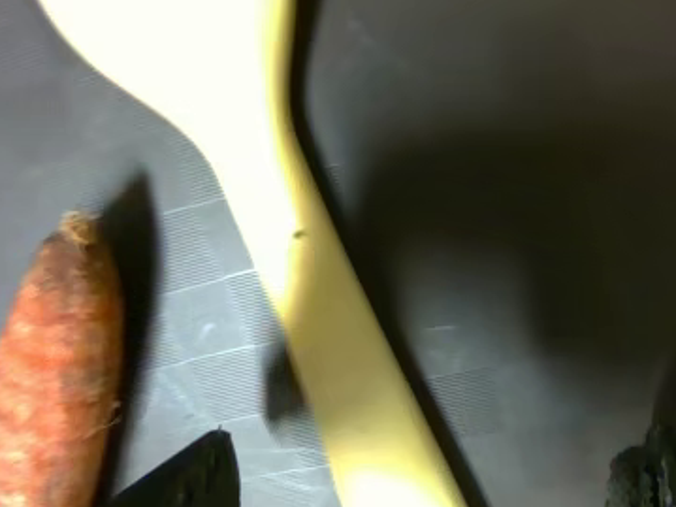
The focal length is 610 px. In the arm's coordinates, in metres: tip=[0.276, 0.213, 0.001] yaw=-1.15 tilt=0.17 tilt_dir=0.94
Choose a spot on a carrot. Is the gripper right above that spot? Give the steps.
Carrot: pixel (27, 474)
Where the gripper would land: (430, 467)
Error right in the image ≈ -0.062 m
Error up in the image ≈ 0.001 m
Image right, in the arm's axes = (cos(yaw), sin(yaw)) = (cos(-1.15), sin(-1.15)) = (0.408, -0.913)
Image up, in the arm's axes = (-sin(yaw), cos(yaw)) = (0.913, 0.408)
Move = error right × image right + error up × image up = -0.062 × (0.408, -0.913) + 0.001 × (0.913, 0.408) = (-0.024, 0.057) m
New position = tip + move = (0.276, 0.213) + (-0.024, 0.057) = (0.252, 0.270) m
Length of the move = √((-0.024)² + 0.057²) = 0.062 m
Lined up (within 0.02 m)? 0.062 ≥ 0.02, so no
